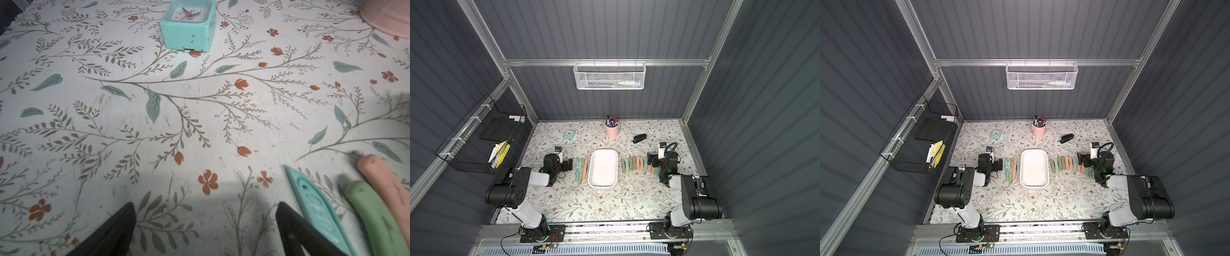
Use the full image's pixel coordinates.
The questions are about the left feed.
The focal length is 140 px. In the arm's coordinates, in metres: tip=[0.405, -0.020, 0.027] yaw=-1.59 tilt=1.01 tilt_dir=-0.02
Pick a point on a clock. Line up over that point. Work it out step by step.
Clock: at (188, 24)
Where the gripper would land: (204, 209)
Error right in the image ≈ -0.018 m
Error up in the image ≈ 0.171 m
Image right, in the arm's axes = (cos(yaw), sin(yaw)) = (cos(-1.59), sin(-1.59)) = (-0.019, -1.000)
Image up, in the arm's axes = (-sin(yaw), cos(yaw)) = (1.000, -0.019)
Move = error right * image right + error up * image up = -0.018 * (-0.019, -1.000) + 0.171 * (1.000, -0.019) = (0.171, 0.015) m
Target = tip + move = (0.405, -0.020) + (0.171, 0.015) = (0.576, -0.005) m
Length of the move = sqrt(0.171^2 + 0.015^2) = 0.172 m
Lined up before the move (within 0.02 m)? 0.172 >= 0.02, so no
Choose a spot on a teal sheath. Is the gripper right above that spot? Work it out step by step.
Teal sheath: at (317, 206)
Where the gripper would land: (204, 209)
Error right in the image ≈ 0.080 m
Error up in the image ≈ 0.002 m
Image right, in the arm's axes = (cos(yaw), sin(yaw)) = (cos(-1.59), sin(-1.59)) = (-0.019, -1.000)
Image up, in the arm's axes = (-sin(yaw), cos(yaw)) = (1.000, -0.019)
Move = error right * image right + error up * image up = 0.080 * (-0.019, -1.000) + 0.002 * (1.000, -0.019) = (0.000, -0.080) m
Target = tip + move = (0.405, -0.020) + (0.000, -0.080) = (0.405, -0.100) m
Length of the move = sqrt(0.000^2 + (-0.080)^2) = 0.080 m
Lined up (within 0.02 m)? 0.080 >= 0.02, so no
